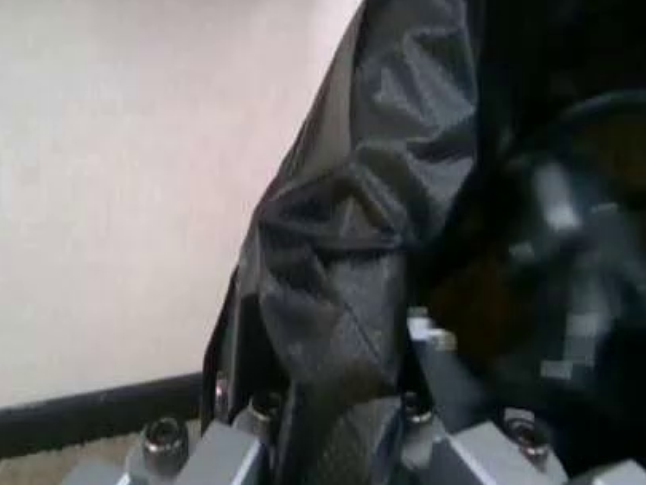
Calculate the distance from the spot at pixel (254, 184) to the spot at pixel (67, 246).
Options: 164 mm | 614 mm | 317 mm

164 mm

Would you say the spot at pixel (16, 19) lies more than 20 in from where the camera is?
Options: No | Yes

No

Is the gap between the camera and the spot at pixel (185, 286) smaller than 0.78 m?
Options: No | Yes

Yes

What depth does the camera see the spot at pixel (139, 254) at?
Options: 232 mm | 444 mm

444 mm

